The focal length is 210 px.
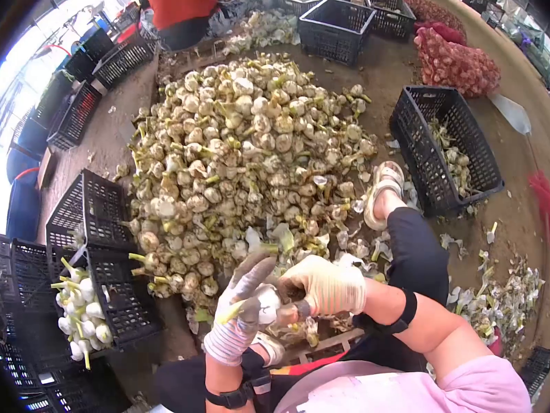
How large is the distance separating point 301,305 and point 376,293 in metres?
0.102

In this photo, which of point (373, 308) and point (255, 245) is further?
point (255, 245)

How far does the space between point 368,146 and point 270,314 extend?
643 mm

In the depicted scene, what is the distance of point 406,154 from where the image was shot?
2.231ft

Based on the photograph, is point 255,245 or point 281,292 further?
point 255,245

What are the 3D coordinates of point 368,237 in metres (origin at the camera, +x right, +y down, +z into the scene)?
(0.309, 0.101, 0.648)

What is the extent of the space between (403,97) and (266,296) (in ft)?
2.420

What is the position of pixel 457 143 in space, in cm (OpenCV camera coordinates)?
(74.3, -27.2, 60.1)

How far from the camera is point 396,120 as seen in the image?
675 mm

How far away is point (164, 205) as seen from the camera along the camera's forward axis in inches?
20.72

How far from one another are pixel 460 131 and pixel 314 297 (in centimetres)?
89.0

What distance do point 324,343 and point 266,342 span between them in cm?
18.3

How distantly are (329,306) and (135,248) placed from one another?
692 mm

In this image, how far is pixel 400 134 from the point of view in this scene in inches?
26.85

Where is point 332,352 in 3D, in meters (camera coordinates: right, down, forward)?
(0.180, 0.474, 0.548)

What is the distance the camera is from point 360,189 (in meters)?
0.690

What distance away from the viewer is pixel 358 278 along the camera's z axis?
23.9 centimetres

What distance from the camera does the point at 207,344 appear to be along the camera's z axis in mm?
229

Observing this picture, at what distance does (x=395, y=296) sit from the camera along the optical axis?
0.228m

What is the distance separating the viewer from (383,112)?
2.560 ft
